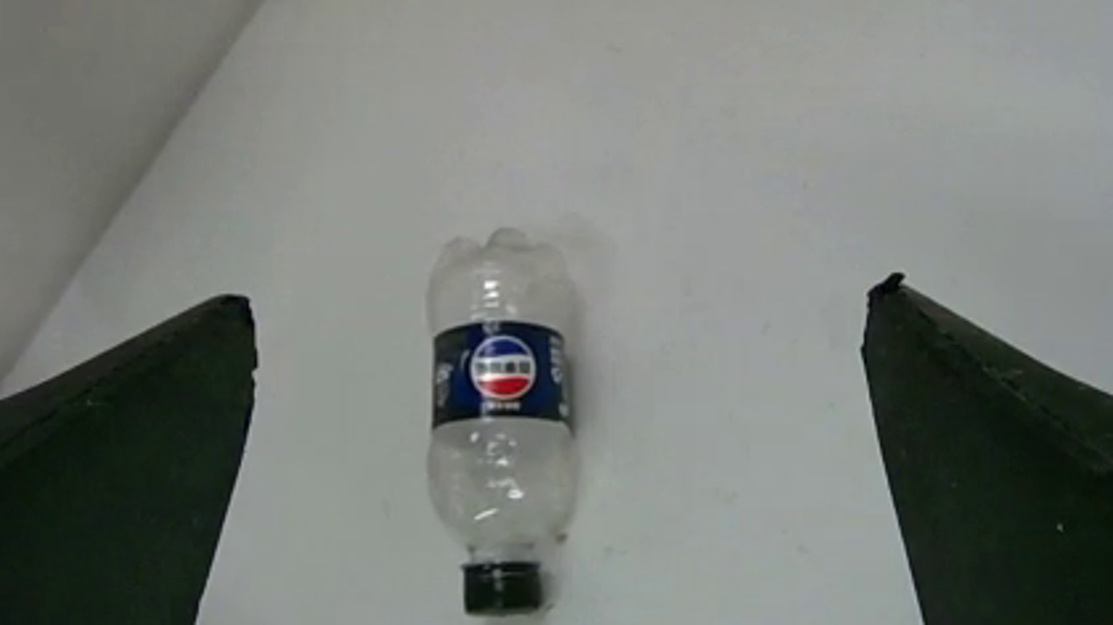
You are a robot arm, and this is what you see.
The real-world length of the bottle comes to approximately 15.8 cm.
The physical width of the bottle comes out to 5.6 cm.
